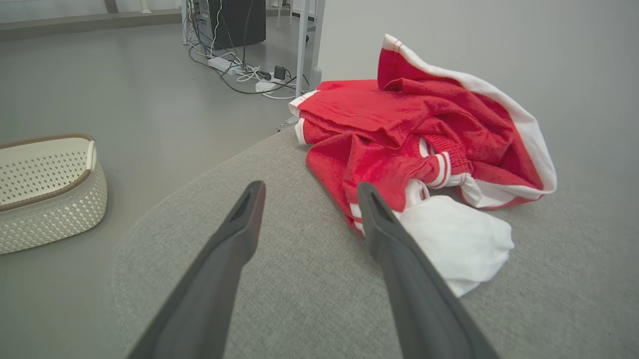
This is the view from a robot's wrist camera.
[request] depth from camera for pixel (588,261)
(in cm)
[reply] ~18.9 centimetres
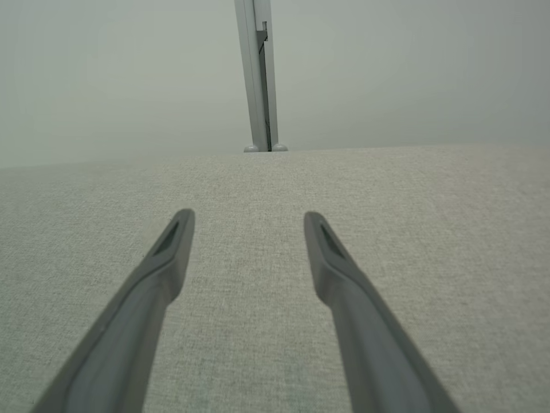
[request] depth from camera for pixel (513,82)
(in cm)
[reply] ~57.0 centimetres
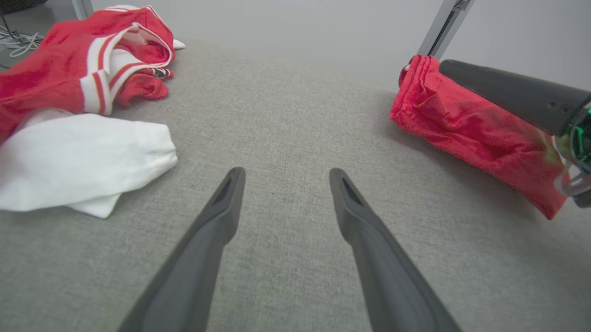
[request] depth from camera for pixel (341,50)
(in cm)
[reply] ~63.4 centimetres
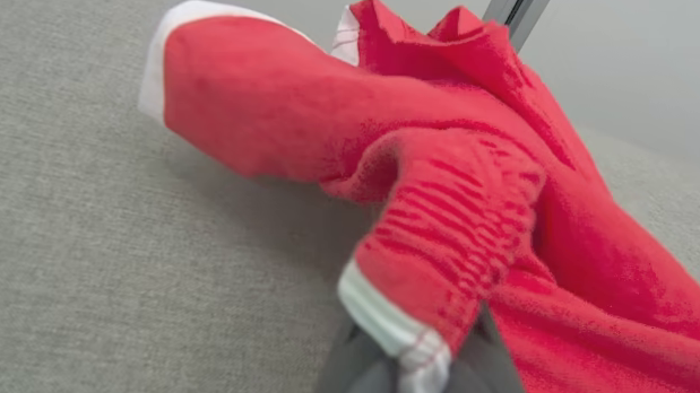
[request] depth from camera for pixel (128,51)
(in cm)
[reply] ~27.2 centimetres
